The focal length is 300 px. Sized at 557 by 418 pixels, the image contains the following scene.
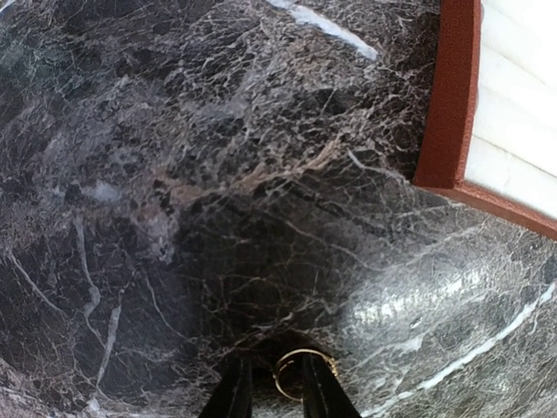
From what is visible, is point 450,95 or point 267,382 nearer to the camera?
point 450,95

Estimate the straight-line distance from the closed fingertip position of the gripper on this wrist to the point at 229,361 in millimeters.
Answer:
17

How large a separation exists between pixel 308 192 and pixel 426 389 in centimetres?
9.6

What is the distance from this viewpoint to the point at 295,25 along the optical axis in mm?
83

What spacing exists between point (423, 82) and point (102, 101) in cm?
10.8

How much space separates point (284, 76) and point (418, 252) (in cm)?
7.1

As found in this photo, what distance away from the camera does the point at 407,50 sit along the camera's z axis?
8.4cm

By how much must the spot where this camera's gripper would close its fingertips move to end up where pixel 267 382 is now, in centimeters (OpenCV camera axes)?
(-0.4, 0.8, 0.3)

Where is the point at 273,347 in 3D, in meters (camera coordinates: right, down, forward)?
(0.001, 0.047, 0.094)

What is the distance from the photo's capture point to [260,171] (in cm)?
8.8

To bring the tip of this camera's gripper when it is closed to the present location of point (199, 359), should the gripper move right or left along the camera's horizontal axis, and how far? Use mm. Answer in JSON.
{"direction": "left", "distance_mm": 28}

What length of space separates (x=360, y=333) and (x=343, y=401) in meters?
0.035

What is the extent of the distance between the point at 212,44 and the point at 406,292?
103 millimetres

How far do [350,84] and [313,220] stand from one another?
0.145ft

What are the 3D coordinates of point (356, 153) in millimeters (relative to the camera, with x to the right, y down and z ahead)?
(26, -17, 87)

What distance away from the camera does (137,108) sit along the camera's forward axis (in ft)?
0.282

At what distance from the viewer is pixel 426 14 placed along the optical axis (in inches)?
3.22

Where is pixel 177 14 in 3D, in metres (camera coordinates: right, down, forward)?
(-0.032, -0.066, 0.082)

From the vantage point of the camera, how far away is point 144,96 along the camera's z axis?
85 mm

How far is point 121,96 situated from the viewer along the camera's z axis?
85 mm

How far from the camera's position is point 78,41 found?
0.083 metres

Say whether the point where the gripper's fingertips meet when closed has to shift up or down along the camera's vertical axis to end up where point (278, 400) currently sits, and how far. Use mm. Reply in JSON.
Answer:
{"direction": "down", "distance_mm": 17}

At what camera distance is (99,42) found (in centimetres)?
8.3
